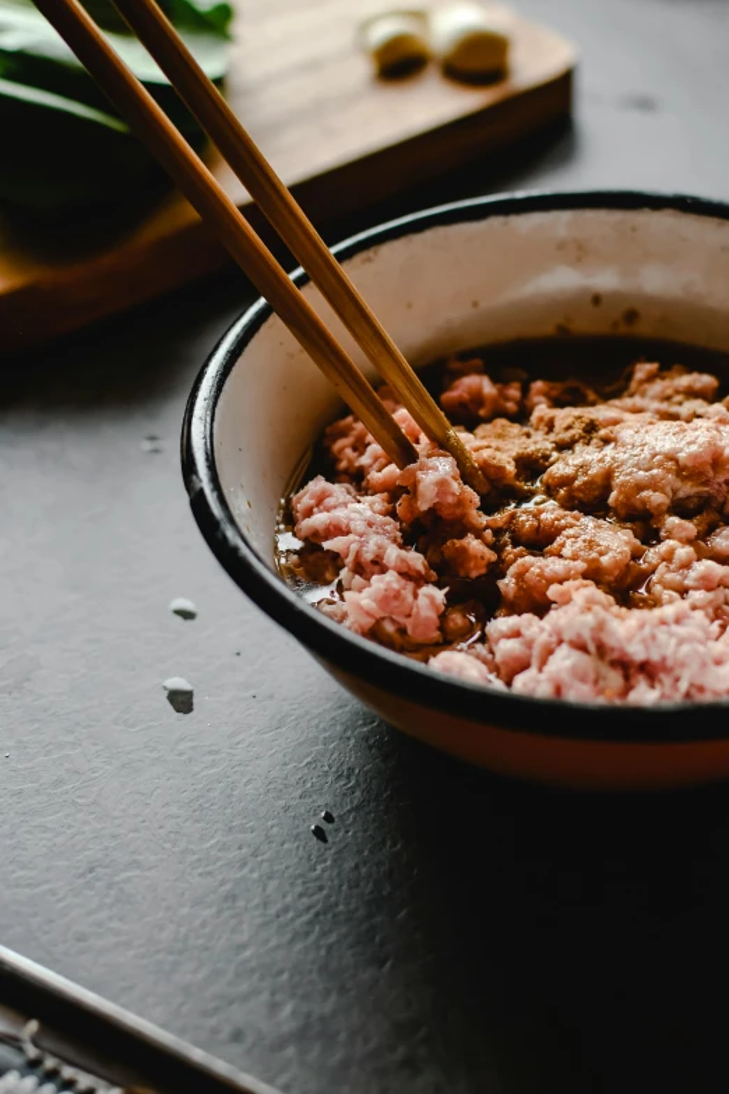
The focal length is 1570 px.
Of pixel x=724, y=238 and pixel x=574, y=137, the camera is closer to pixel x=724, y=238.
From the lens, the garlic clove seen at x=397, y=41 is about 58.0 cm away.
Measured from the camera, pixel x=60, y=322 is 51.6 cm away.
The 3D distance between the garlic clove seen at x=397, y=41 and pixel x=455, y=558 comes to 26.6 cm.
